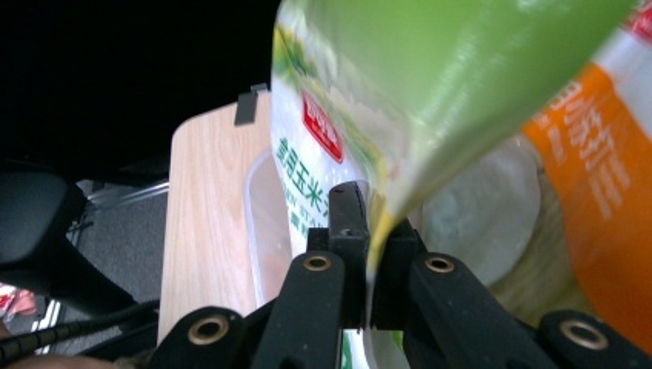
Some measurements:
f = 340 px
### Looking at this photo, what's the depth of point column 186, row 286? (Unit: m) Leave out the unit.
0.262

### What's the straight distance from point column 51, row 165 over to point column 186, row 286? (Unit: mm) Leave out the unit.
1051

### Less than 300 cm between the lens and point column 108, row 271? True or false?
true

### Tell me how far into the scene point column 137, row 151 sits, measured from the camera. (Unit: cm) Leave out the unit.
102.2

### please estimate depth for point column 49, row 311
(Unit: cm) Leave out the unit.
102.6

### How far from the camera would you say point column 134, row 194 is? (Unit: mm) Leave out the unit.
1214

